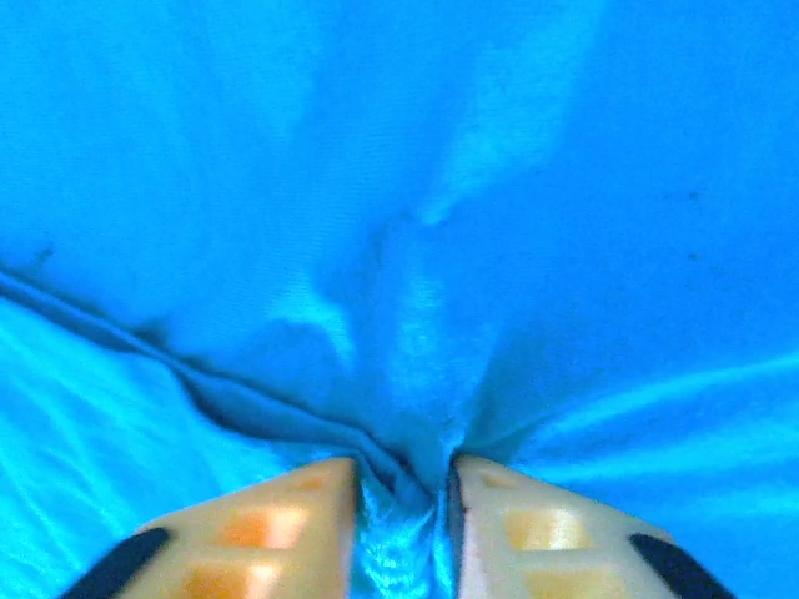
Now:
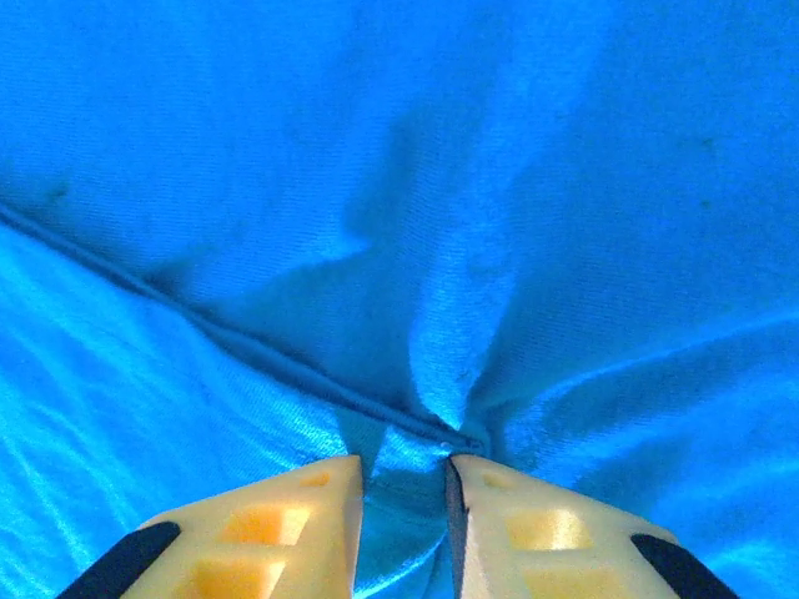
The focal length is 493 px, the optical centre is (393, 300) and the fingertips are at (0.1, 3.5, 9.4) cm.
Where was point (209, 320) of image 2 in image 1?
[196, 369]
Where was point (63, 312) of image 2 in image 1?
[55, 371]
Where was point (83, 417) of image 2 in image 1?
[87, 461]
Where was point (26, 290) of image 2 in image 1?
[20, 350]
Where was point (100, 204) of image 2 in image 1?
[88, 261]
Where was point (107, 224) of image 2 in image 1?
[96, 280]
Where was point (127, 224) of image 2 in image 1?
[114, 279]
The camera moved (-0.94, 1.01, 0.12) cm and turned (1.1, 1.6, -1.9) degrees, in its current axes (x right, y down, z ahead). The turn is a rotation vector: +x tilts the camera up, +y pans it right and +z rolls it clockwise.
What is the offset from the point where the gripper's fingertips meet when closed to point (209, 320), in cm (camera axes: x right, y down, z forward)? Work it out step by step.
Match in image 1: (196, 369)
Lens distortion: small
With the camera's turn undone = (196, 369) rotated by (-1.1, -1.6, 1.9) degrees = (177, 373)
Parallax in y = 373 - 320 = 53 px
Pixels from centre = 373 - 300 = 73 px
Depth = (focal length * move down - pixels from centre * move ahead) / parallax = (493 * 1.01 - 73 * 0.12) / 53 = (497.93 - 8.76) / 53 = 489.17 / 53 = 9.2 cm
Right of the camera = (x - centre x) * depth / focal length = (209 - 393) * 9.2 / 493 = -3.4 cm
Down from the camera = (y - centre y) * depth / focal length = (320 - 300) * 9.2 / 493 = 0.4 cm
From the fingertips = (right, down, depth) - fingertips = (-3.4, 0.4, 9.2) - (0.1, 3.5, 9.4) = (-3.5, -3.1, -0.2) cm
Between the fingers? no
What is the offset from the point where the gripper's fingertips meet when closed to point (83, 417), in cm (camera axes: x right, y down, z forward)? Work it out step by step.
Match in image 1: (87, 461)
Lens distortion: small
With the camera's turn undone = (87, 461) rotated by (-1.1, -1.6, 1.9) degrees = (60, 464)
Parallax in y = 464 - 417 = 47 px
Pixels from centre = 464 - 300 = 164 px
Depth = (focal length * move down - pixels from centre * move ahead) / parallax = (493 * 1.01 - 164 * 0.12) / 47 = (497.93 - 19.68) / 47 = 478.25 / 47 = 10.2 cm
Right of the camera = (x - centre x) * depth / focal length = (83 - 393) * 10.2 / 493 = -6.4 cm
Down from the camera = (y - centre y) * depth / focal length = (417 - 300) * 10.2 / 493 = 2.4 cm
From the fingertips = (right, down, depth) - fingertips = (-6.4, 2.4, 10.2) - (0.1, 3.5, 9.4) = (-6.5, -1.1, 0.8) cm
Between the fingers? no
